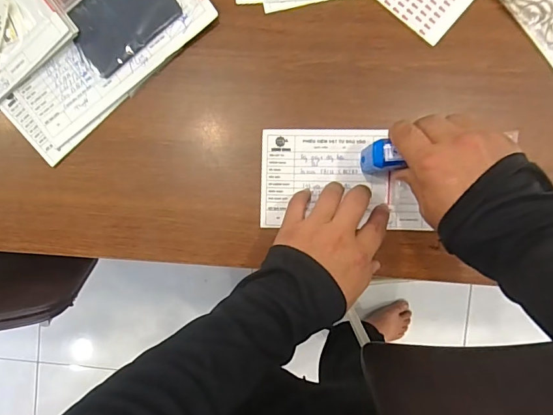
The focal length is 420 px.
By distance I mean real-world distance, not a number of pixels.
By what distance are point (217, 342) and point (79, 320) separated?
99.6cm

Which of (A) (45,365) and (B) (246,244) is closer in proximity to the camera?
(B) (246,244)

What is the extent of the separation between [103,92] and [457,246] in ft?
1.174

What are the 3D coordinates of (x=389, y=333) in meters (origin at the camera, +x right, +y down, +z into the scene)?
(0.300, 0.342, 1.149)

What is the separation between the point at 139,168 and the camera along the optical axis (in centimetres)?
42.5

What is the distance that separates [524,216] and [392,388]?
24.0 cm

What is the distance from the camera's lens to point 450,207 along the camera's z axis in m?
0.331

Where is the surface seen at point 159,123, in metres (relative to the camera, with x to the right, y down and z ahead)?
(-0.122, -0.085, 0.428)

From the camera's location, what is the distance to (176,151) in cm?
42.8

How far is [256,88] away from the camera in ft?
1.433

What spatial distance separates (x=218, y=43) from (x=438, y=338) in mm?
1014

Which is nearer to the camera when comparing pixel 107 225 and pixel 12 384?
pixel 107 225

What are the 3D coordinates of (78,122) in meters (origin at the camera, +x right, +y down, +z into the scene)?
(-0.206, -0.088, 0.421)

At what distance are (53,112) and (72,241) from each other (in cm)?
13.5

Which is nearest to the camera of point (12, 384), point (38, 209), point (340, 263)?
point (340, 263)

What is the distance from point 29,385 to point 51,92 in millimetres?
1012

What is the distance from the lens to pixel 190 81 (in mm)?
432

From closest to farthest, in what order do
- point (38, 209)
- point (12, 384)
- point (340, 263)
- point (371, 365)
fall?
point (340, 263)
point (38, 209)
point (371, 365)
point (12, 384)

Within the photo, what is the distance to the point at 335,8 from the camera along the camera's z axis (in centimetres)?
44.4

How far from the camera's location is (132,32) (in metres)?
0.420

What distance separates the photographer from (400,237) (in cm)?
43.9

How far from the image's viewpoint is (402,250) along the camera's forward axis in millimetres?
438

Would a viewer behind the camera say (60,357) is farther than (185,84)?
Yes
